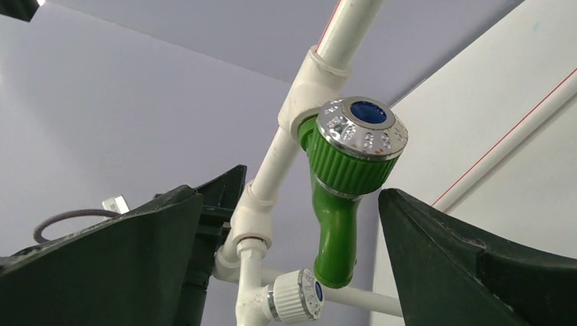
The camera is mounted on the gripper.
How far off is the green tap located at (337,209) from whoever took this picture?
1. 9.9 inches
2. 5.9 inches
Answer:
2.
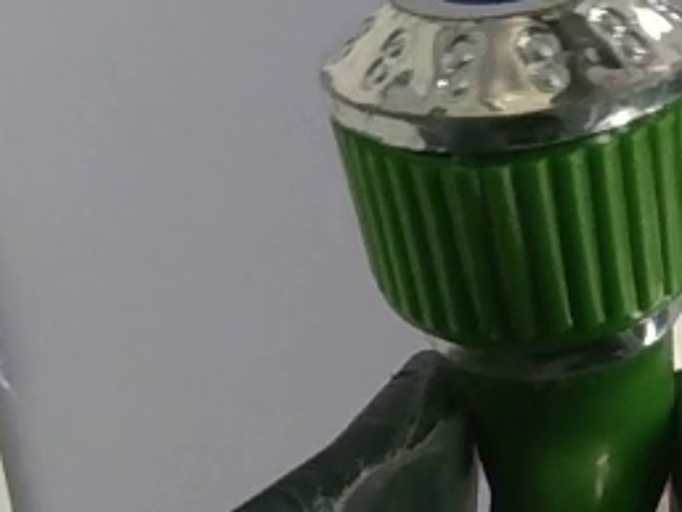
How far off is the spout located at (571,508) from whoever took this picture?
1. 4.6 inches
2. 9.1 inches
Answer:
1.
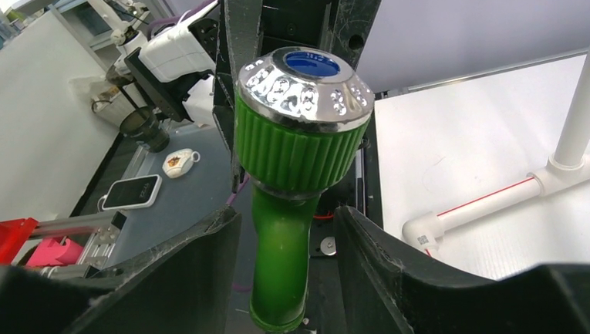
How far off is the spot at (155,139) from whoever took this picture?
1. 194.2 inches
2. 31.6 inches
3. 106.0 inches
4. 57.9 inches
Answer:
2.
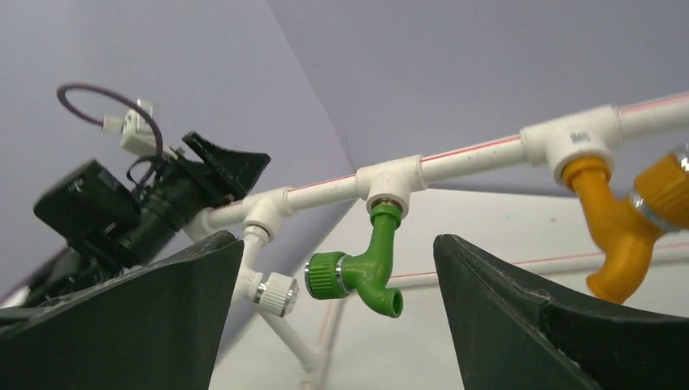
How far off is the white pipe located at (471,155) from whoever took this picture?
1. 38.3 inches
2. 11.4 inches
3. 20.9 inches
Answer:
2.
